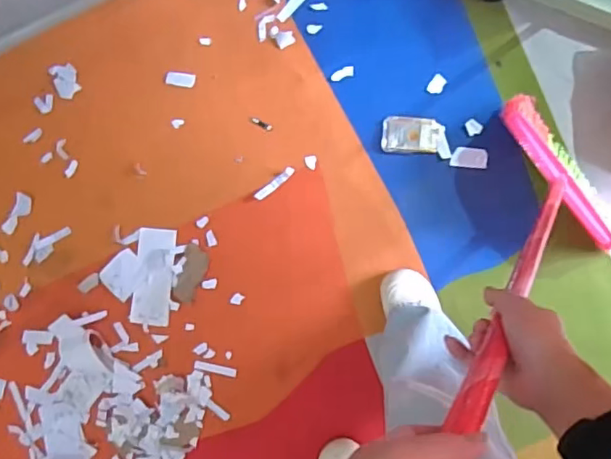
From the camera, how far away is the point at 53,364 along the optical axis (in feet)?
3.920

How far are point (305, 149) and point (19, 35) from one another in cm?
67.4

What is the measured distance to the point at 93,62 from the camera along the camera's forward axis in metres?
1.209

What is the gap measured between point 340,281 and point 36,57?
2.669 ft

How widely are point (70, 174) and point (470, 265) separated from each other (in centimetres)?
86.0

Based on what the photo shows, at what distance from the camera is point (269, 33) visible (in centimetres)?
116.5

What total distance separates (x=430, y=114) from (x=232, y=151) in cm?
41.0

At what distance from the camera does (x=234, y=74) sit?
117.8 cm

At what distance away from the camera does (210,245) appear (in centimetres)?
116.9

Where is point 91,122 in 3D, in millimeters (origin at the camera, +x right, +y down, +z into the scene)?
(-460, -230, 1210)

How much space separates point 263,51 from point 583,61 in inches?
24.88

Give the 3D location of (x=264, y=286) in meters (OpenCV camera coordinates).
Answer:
(-0.084, 0.117, 1.156)

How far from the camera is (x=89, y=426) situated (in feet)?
3.866

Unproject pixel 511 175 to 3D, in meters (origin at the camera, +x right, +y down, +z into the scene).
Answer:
(0.396, -0.104, 1.078)

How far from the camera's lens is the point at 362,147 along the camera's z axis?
1134mm

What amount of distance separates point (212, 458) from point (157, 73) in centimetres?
80.7

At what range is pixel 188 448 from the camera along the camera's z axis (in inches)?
45.20

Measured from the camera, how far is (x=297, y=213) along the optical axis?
1.150 meters
